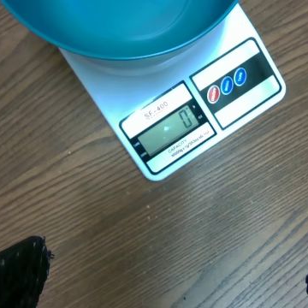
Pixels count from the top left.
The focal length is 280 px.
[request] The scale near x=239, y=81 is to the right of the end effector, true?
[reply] yep
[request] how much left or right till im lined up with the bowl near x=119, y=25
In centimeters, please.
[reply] 5.4 centimeters left
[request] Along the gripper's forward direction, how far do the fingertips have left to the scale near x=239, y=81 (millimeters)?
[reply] 181 millimeters
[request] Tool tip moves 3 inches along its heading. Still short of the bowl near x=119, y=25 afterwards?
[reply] yep
